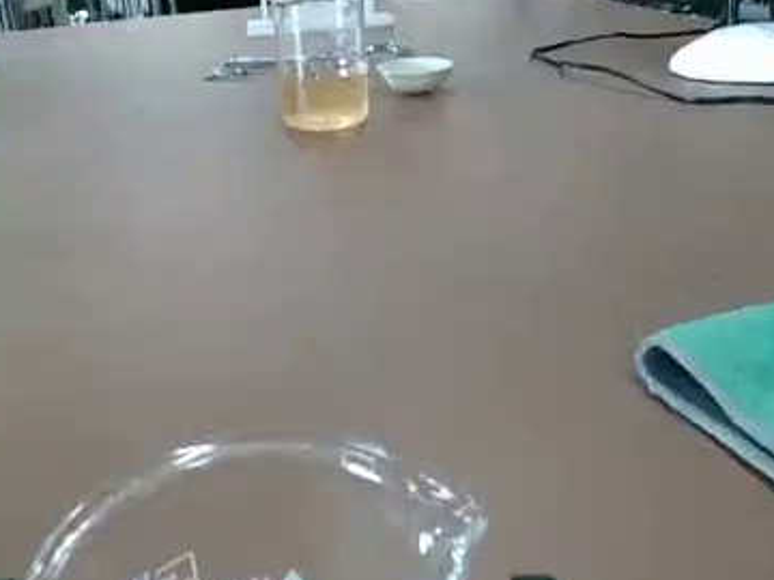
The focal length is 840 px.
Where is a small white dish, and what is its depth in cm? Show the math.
Position in the image: (413, 76)
Edge pixels: (381, 75), (448, 75)
Span in the image = 448 - 381 = 67 px
True span: about 5.8 cm
Depth = focal length * true span / span in the image = 840 * 5.8 / 67 = 72.7 cm
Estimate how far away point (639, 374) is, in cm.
28.4
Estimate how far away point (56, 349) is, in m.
0.34
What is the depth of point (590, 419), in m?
0.26
